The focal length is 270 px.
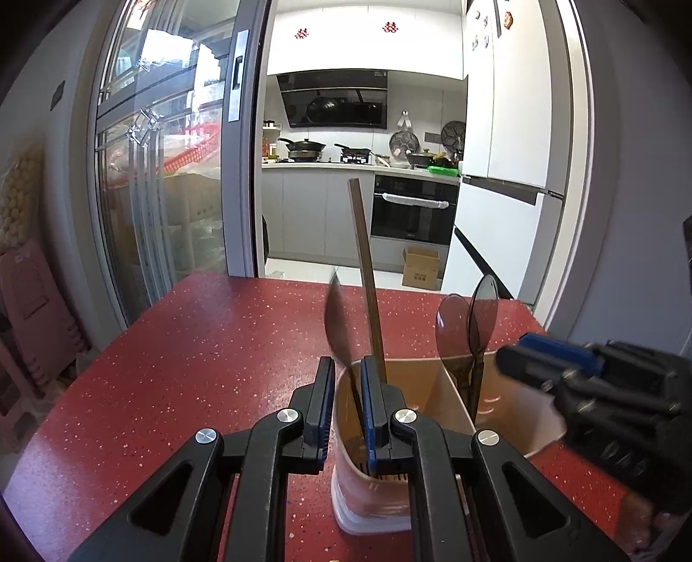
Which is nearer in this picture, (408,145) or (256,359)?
(256,359)

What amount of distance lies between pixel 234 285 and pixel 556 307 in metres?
0.636

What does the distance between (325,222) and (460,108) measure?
1.562 metres

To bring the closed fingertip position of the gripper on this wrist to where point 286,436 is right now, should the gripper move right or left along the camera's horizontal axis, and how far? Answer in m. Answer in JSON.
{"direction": "left", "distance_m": 0.019}

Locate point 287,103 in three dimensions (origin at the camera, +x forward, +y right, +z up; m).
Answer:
(1.905, -0.556, 1.740)

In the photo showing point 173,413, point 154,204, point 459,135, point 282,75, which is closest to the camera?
point 173,413

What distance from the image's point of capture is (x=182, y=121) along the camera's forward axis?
426 millimetres

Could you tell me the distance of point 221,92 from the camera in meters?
0.381

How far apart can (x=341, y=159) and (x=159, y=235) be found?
167.4 cm

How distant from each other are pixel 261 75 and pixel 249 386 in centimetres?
56.0

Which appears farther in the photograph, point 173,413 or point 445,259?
point 445,259

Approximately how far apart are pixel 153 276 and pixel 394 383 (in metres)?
0.777

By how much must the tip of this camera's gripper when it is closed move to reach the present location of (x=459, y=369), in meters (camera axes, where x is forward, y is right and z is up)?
(0.023, 0.070, -0.012)

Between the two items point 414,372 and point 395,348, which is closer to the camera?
point 414,372

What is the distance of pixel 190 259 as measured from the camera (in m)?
0.660

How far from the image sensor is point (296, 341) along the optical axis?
367 millimetres

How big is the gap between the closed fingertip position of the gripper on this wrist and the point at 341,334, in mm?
16

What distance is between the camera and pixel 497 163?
0.706 meters

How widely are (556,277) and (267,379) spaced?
20.37 inches

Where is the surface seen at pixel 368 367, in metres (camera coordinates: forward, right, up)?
(0.110, 0.008, -0.030)

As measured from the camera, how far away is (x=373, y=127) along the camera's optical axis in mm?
1955

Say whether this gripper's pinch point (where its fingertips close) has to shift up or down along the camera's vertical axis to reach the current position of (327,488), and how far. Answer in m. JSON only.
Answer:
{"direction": "down", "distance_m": 0.130}

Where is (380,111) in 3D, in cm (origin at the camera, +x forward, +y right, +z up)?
(186.7, 26.8, 156.3)

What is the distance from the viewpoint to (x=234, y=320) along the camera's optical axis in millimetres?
401

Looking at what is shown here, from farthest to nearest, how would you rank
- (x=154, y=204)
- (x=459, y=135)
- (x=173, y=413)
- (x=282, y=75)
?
(x=459, y=135) → (x=282, y=75) → (x=154, y=204) → (x=173, y=413)

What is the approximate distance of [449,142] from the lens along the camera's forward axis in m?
1.862

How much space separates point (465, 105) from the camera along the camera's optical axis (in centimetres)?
170.0
